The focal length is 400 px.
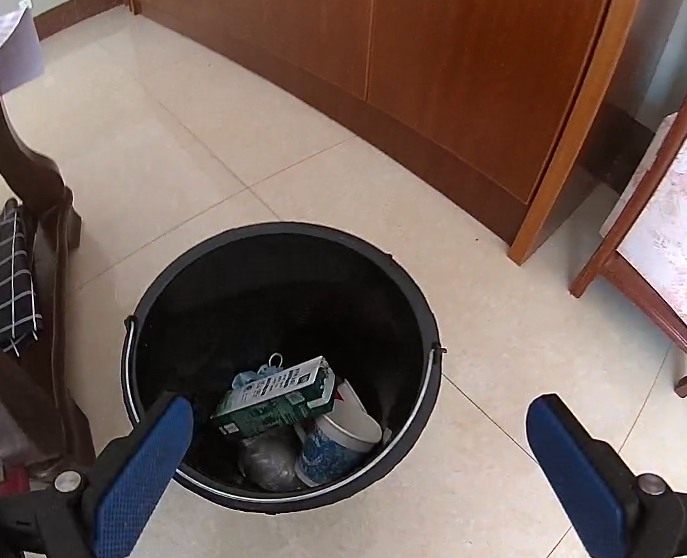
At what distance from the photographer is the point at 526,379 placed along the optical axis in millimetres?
523

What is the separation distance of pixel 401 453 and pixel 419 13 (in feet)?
1.990

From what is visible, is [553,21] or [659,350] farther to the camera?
[659,350]

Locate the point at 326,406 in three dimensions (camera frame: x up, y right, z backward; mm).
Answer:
(-127, -18, -386)

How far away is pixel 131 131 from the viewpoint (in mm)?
884

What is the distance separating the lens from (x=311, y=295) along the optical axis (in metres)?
0.419

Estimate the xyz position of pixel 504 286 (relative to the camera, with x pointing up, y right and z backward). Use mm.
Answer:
(-13, 263, -621)

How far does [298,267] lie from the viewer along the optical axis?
0.386 meters

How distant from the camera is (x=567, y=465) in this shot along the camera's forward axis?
0.254 ft

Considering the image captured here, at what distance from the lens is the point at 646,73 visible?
1.620 ft

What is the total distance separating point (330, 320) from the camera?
441mm

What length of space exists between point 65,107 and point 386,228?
117.7 centimetres

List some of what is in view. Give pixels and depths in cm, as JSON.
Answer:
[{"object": "blue-patterned paper cup", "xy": [334, 444], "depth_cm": 37.4}, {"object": "green carton", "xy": [275, 397], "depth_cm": 38.5}, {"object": "grey wad", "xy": [266, 459], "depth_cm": 41.0}]

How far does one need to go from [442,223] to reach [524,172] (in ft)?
0.618

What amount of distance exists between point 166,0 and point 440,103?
4.593 feet

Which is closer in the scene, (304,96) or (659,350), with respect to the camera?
(659,350)

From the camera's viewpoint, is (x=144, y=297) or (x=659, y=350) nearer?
(x=144, y=297)

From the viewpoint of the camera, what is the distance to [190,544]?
384mm
